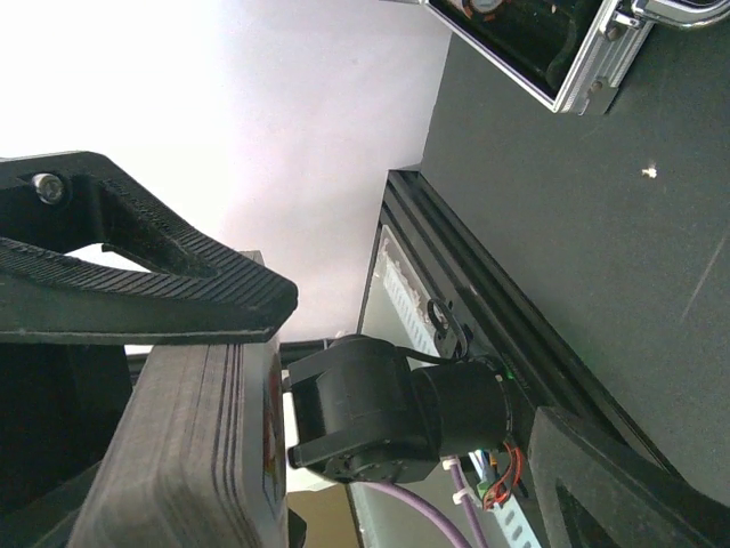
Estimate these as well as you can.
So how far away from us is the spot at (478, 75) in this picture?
I'd say 359 mm.

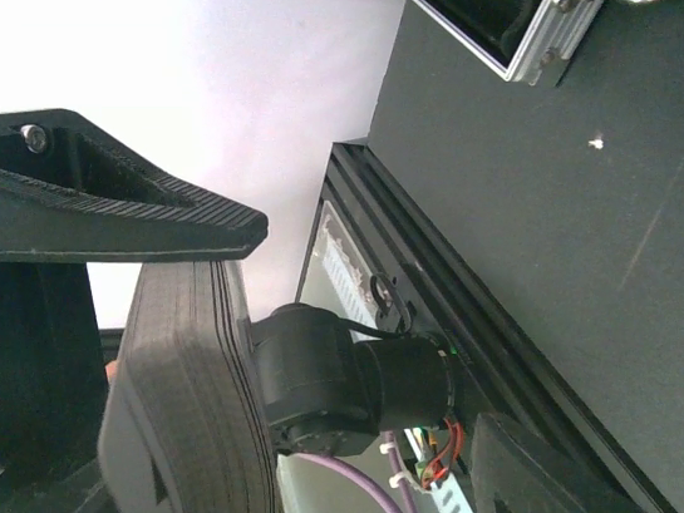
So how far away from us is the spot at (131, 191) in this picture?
I'd say 118 mm.

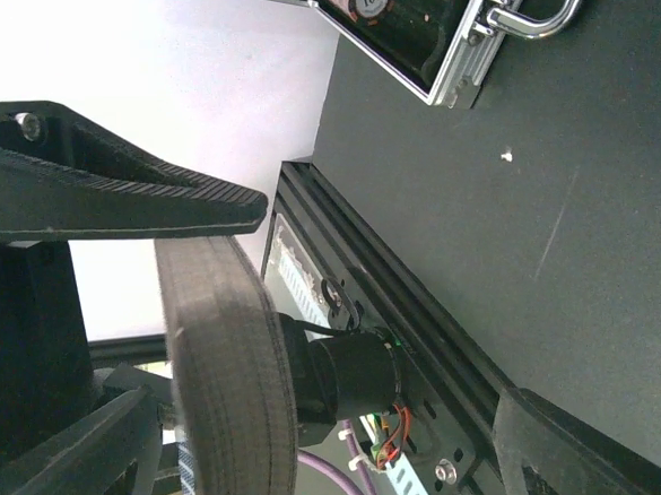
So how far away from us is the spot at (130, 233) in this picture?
I'd say 87 mm.

